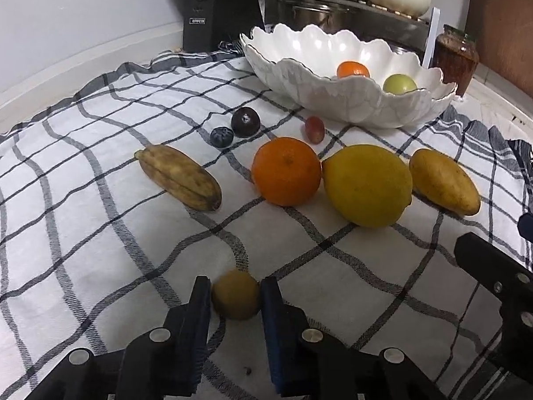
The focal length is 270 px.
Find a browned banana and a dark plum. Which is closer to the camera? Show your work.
Browned banana: pixel (179, 176), depth ≈ 18.0 cm
Dark plum: pixel (245, 122), depth ≈ 24.2 cm
Depths: 18.0 < 24.2
Closer: browned banana
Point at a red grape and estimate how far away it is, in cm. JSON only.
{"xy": [314, 129], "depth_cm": 24.0}
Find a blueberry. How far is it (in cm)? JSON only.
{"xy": [222, 137], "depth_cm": 23.4}
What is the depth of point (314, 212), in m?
0.187
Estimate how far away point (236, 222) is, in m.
0.183
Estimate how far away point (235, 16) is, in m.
0.415
